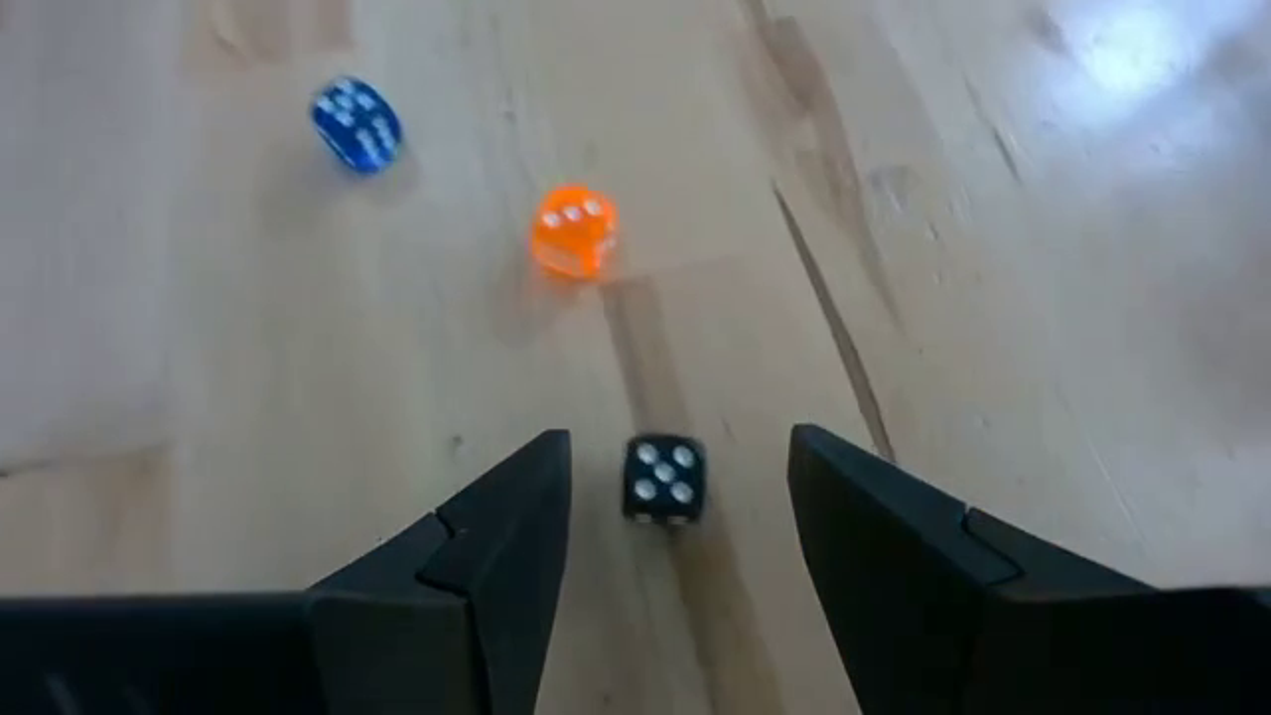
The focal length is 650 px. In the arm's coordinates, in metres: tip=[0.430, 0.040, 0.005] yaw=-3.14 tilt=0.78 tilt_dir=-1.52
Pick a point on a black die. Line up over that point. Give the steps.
Black die: pixel (662, 479)
Going straight down, the gripper lands at: (692, 467)
Gap right in the image ≈ -0.005 m
Gap up in the image ≈ -0.003 m
Image right, in the arm's axes = (cos(yaw), sin(yaw)) = (cos(-3.14), sin(-3.14)) = (-1.000, -0.002)
Image up, in the arm's axes = (-sin(yaw), cos(yaw)) = (0.002, -1.000)
Move = gap right × image right + gap up × image up = -0.005 × (-1.000, -0.002) + (-0.003) × (0.002, -1.000) = (0.005, 0.003) m
New position = tip + move = (0.430, 0.040) + (0.005, 0.003) = (0.435, 0.043) m
Distance to move = √(0.005² + 0.003²) = 0.006 m
Lined up already (within 0.02 m)? 0.006 < 0.02, so yes
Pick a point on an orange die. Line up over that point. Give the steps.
Orange die: pixel (572, 231)
Going straight down, the gripper lands at: (692, 467)
Gap right in the image ≈ -0.022 m
Gap up in the image ≈ 0.046 m
Image right, in the arm's axes = (cos(yaw), sin(yaw)) = (cos(-3.14), sin(-3.14)) = (-1.000, -0.002)
Image up, in the arm's axes = (-sin(yaw), cos(yaw)) = (0.002, -1.000)
Move = gap right × image right + gap up × image up = -0.022 × (-1.000, -0.002) + 0.046 × (0.002, -1.000) = (0.022, -0.046) m
New position = tip + move = (0.430, 0.040) + (0.022, -0.046) = (0.452, -0.006) m
Distance to move = √(0.022² + (-0.046)²) = 0.051 m
Lined up already (within 0.02 m)? 0.051 ≥ 0.02, so no
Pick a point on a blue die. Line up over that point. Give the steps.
Blue die: pixel (356, 122)
Going straight down, the gripper lands at: (692, 467)
Gap right in the image ≈ -0.069 m
Gap up in the image ≈ 0.073 m
Image right, in the arm's axes = (cos(yaw), sin(yaw)) = (cos(-3.14), sin(-3.14)) = (-1.000, -0.002)
Image up, in the arm's axes = (-sin(yaw), cos(yaw)) = (0.002, -1.000)
Move = gap right × image right + gap up × image up = -0.069 × (-1.000, -0.002) + 0.073 × (0.002, -1.000) = (0.069, -0.073) m
New position = tip + move = (0.430, 0.040) + (0.069, -0.073) = (0.499, -0.033) m
Distance to move = √(0.069² + (-0.073)²) = 0.100 m
Lined up already (within 0.02 m)? 0.100 ≥ 0.02, so no
